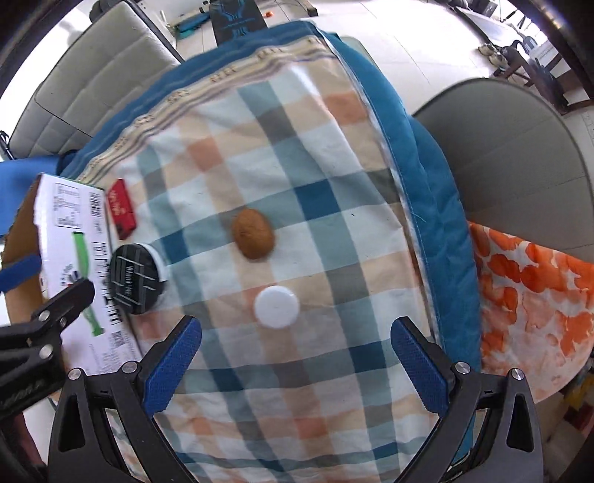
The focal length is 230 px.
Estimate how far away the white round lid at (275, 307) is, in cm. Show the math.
Actual span ≈ 3.7 cm
Endpoints: (253, 307), (299, 307)
Span in the image = 299 - 253 = 46 px
Depth = focal length × actual span / span in the image = 230 × 3.7 / 46 = 18.5 cm
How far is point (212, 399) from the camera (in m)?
0.204
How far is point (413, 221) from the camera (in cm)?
16.3
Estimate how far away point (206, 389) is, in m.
0.204
